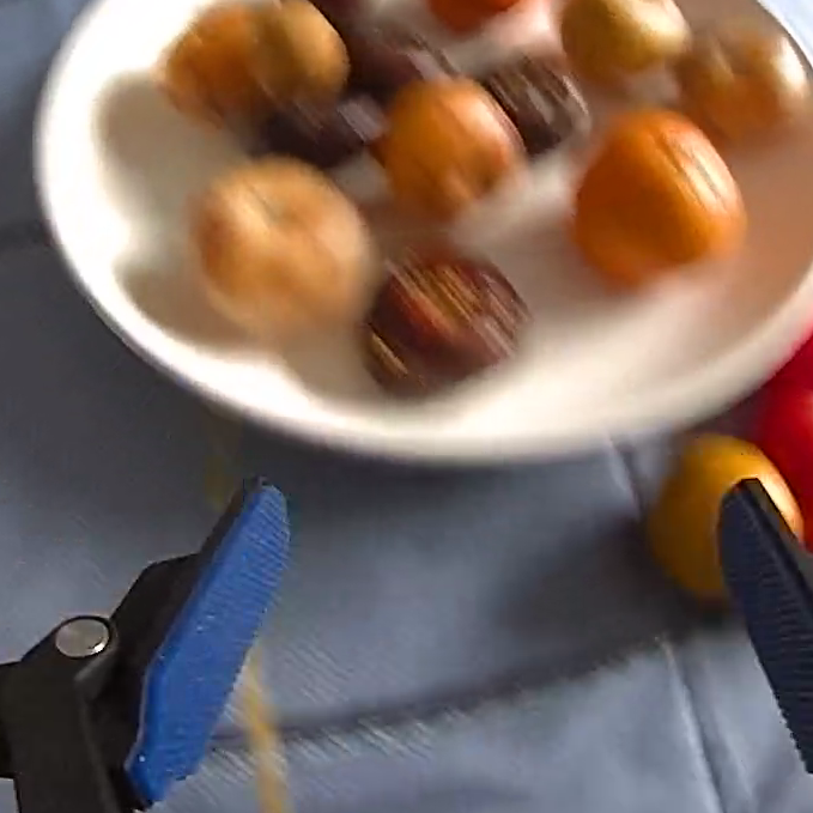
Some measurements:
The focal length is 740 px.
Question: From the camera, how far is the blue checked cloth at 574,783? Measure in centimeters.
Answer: Approx. 14.7 cm.

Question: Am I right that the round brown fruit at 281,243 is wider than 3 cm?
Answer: Yes.

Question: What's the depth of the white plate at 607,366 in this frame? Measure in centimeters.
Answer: Approx. 19.1 cm.

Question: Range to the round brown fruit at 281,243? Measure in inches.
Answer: Approx. 6.6 in.

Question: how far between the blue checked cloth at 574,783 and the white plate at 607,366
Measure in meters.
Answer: Approx. 0.107 m.

